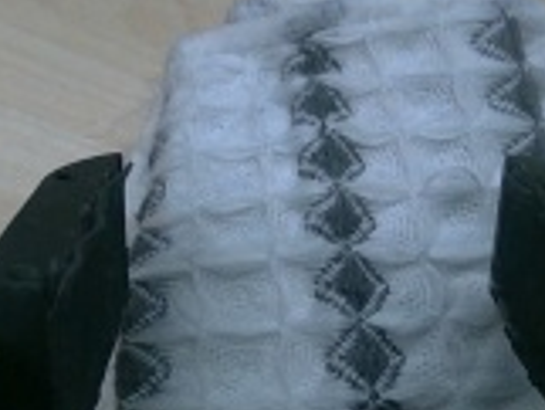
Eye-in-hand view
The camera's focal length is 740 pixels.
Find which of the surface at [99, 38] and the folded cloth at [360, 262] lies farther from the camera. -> The surface at [99, 38]
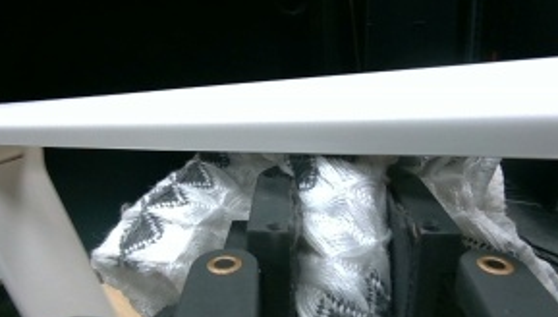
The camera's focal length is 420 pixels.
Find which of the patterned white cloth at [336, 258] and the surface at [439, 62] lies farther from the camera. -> The surface at [439, 62]
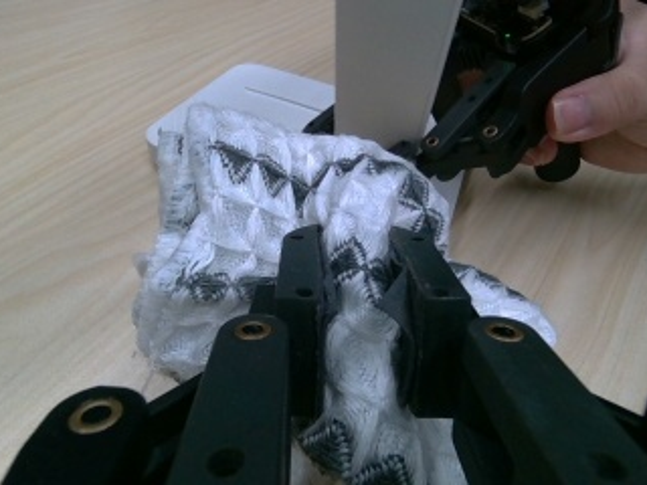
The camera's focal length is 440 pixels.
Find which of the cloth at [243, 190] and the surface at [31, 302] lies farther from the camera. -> The surface at [31, 302]
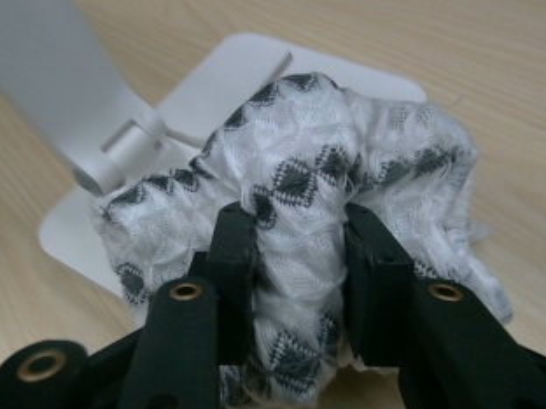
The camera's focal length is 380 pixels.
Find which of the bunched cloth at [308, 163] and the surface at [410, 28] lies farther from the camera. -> The surface at [410, 28]
